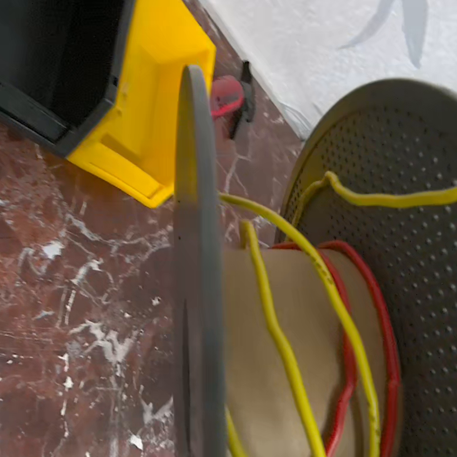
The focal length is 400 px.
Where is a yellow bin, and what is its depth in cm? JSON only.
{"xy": [147, 152], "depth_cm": 46.0}
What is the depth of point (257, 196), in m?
0.724
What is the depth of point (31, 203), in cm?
35.2
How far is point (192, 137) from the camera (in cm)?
7.6
